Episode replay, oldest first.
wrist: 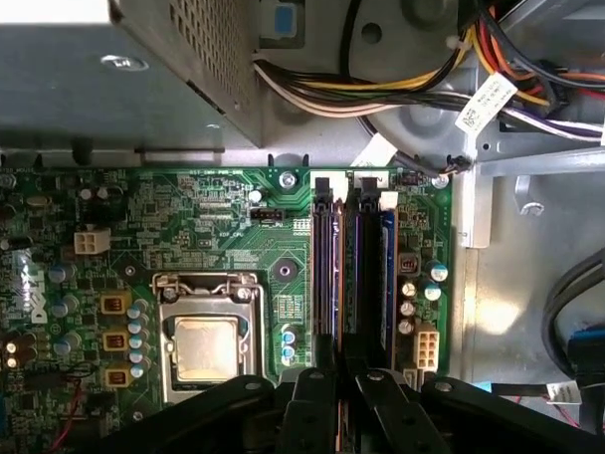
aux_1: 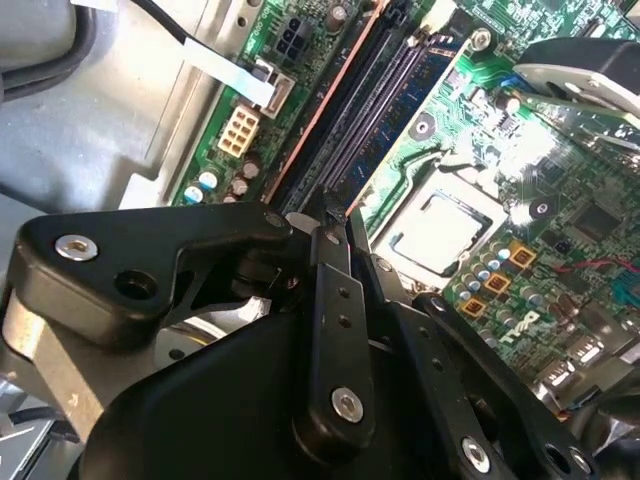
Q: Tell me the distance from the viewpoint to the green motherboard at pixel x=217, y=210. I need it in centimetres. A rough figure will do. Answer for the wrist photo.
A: around 19 centimetres
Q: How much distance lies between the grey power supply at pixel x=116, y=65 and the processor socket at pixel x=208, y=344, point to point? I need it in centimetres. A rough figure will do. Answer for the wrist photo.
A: around 16 centimetres
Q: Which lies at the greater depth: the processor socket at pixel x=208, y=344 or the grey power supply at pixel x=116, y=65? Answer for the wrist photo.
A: the processor socket
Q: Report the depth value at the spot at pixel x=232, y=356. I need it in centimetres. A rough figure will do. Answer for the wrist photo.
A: around 19 centimetres
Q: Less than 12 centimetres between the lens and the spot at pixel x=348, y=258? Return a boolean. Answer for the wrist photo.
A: false
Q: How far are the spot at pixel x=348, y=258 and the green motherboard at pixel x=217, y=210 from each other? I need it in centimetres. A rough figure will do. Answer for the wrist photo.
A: around 7 centimetres
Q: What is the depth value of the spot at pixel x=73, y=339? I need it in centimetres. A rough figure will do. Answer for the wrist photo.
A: around 19 centimetres
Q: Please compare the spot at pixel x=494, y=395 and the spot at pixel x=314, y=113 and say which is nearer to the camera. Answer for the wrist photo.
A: the spot at pixel x=494, y=395
